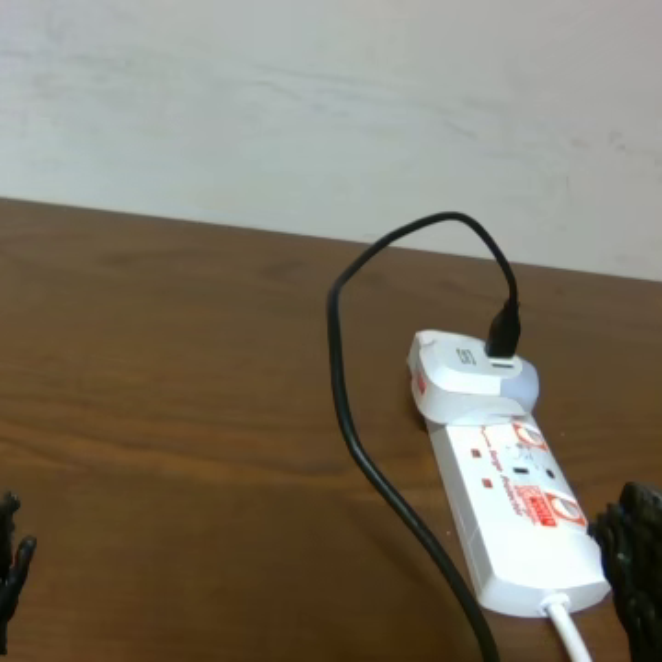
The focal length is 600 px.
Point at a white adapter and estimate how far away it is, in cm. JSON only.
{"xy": [532, 552], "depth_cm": 27.2}
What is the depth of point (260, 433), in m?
0.35
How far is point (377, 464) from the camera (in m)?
0.34
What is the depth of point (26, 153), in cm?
57.7
